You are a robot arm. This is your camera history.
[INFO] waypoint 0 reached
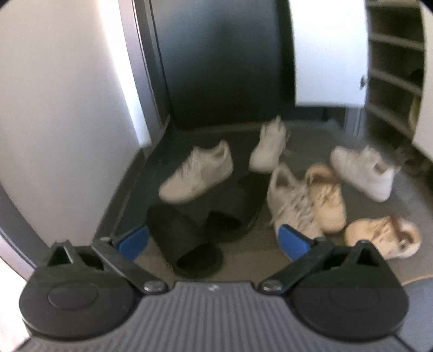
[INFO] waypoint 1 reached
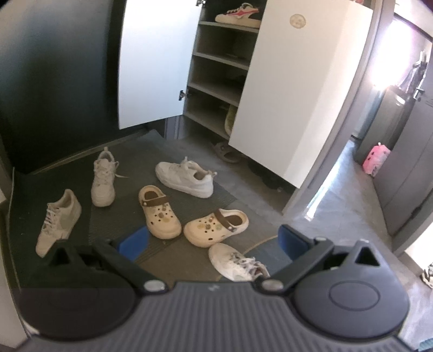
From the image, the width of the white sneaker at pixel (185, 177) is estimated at 143 mm.
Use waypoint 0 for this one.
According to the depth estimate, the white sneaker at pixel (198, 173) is 651 mm from the camera.
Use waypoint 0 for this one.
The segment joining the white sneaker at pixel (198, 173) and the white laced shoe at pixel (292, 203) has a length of 318 mm.
